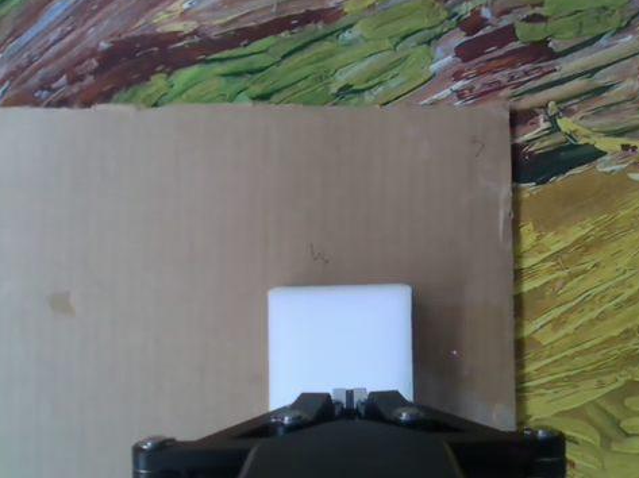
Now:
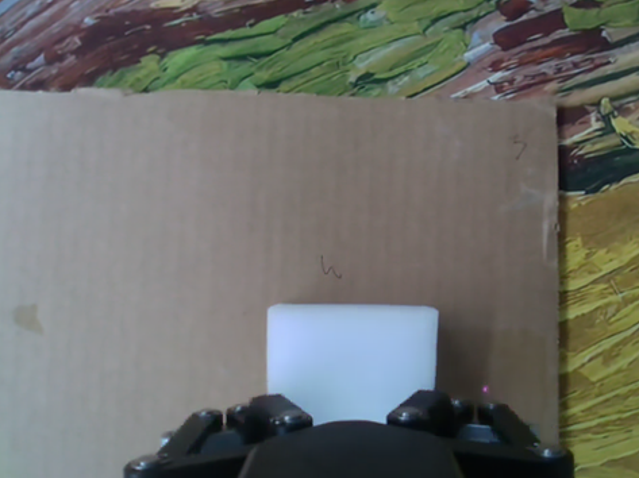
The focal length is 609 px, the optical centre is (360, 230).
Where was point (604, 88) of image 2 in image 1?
[551, 92]
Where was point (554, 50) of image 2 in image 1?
[507, 61]
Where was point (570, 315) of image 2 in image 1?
[524, 289]
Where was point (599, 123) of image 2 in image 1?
[546, 123]
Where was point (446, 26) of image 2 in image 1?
[413, 42]
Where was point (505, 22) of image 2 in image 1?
[465, 37]
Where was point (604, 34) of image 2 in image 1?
[550, 45]
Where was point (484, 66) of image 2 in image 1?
[447, 76]
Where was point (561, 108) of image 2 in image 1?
[513, 111]
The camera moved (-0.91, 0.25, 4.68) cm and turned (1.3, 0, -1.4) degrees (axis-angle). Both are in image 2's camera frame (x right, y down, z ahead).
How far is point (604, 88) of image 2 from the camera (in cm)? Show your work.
Same point in image 1: (551, 92)
Lens distortion: small
Without the rotation = (551, 92) rotated by (-1.3, 0, 1.4) degrees = (553, 111)
Parallax in x = 553 - 604 = -51 px
Pixels from centre = 553 - 360 = 193 px
Depth = (focal length × move right - pixels from centre × move ahead) / parallax = (609 × (-0.91) - 193 × 4.68) / (-51) = (-554.19 - 903.24) / (-51) = -1457.43 / (-51) = 28.6 cm
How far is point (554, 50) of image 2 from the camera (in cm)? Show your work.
Same point in image 1: (507, 61)
Lens distortion: small
Without the rotation = (507, 61) rotated by (-1.3, 0, 1.4) degrees = (510, 79)
Parallax in x = 510 - 554 = -44 px
Pixels from centre = 510 - 360 = 150 px
Depth = (focal length × move right - pixels from centre × move ahead) / parallax = (609 × (-0.91) - 150 × 4.68) / (-44) = (-554.19 - 702) / (-44) = -1256.19 / (-44) = 28.5 cm
